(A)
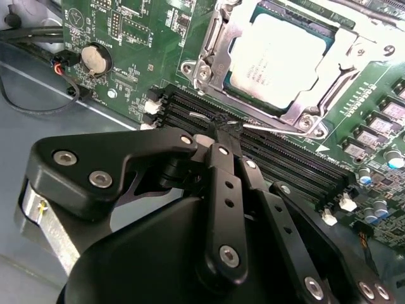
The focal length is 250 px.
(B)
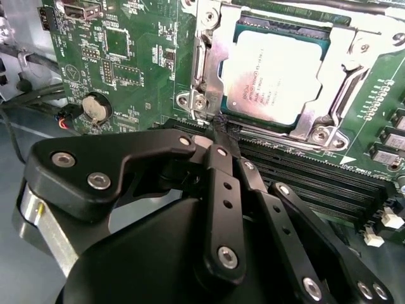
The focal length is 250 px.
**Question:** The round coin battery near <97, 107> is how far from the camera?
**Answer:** 178 millimetres

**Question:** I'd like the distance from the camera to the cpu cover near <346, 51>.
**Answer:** 109 millimetres

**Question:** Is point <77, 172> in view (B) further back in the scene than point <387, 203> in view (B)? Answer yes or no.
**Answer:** No

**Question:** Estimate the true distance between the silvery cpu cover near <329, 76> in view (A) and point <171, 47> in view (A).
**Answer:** 94 millimetres

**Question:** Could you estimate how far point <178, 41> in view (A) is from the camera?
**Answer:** 155 millimetres

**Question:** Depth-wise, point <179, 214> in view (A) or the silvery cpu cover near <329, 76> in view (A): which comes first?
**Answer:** Point <179, 214> in view (A)

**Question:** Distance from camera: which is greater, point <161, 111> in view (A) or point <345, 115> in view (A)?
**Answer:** Point <161, 111> in view (A)

